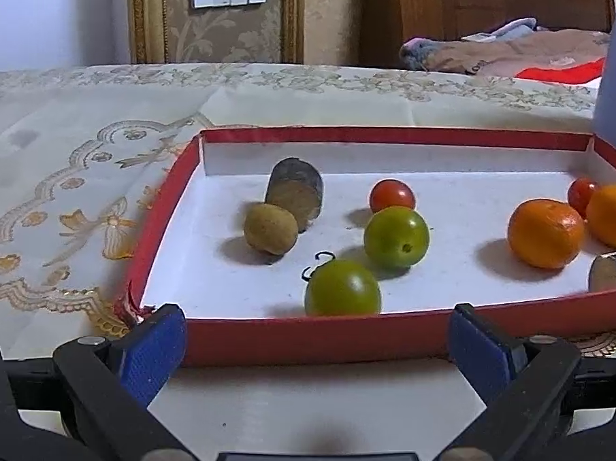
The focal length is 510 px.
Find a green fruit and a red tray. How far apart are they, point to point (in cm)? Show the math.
Green fruit: pixel (344, 289), depth: about 20.9 cm
Red tray: pixel (391, 336), depth: about 19.6 cm
Offset in the image plane: about 2.5 cm
Depth offset = 20.9 - 19.6 = 1.3 cm
Total distance = sqrt(offset in the image plane^2 + depth offset^2) = sqrt(2.5^2 + 1.3^2) = 2.8 cm
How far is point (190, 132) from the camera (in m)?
0.43
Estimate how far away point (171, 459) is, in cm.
6.0
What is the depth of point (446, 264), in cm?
27.6
